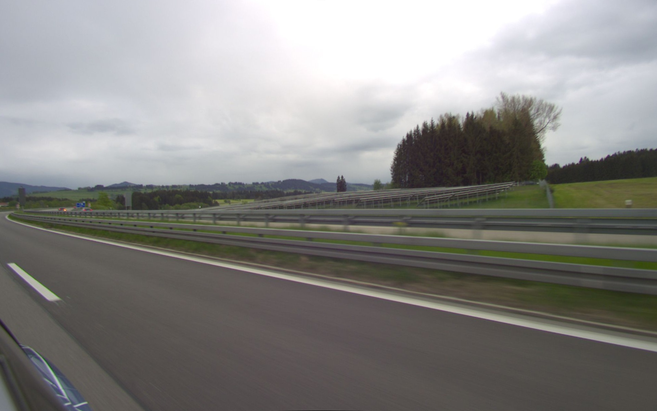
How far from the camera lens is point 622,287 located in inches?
172

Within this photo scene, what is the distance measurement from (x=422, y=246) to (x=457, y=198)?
5069cm

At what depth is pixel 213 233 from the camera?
12.5 metres

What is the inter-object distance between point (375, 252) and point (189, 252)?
7288 millimetres

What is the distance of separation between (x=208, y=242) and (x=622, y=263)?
10328 millimetres

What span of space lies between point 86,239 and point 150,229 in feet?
19.3

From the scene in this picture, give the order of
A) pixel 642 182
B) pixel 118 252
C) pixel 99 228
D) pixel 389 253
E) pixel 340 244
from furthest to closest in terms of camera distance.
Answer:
pixel 642 182, pixel 99 228, pixel 118 252, pixel 340 244, pixel 389 253

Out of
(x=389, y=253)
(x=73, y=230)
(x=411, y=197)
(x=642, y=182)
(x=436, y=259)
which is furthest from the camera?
(x=642, y=182)

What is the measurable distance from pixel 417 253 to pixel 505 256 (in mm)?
1647

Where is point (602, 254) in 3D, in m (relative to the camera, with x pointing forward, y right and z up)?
(4.73, 3.87, -0.68)

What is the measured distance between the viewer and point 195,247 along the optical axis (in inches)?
448

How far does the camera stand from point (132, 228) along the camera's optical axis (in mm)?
15850

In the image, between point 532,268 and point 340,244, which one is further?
point 340,244

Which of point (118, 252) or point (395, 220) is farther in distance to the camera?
point (118, 252)

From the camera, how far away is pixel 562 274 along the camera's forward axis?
4859mm

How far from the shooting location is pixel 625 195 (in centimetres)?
4701

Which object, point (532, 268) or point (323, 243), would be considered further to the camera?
point (323, 243)

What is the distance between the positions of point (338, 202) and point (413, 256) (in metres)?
62.7

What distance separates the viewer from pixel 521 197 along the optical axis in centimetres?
5372

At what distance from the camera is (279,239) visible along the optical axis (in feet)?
29.1

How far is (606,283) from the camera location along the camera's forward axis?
454 cm

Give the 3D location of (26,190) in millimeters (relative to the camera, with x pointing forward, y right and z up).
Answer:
(68328, -59466, 2741)

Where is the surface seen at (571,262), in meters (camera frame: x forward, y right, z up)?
(5.86, 4.27, -0.96)
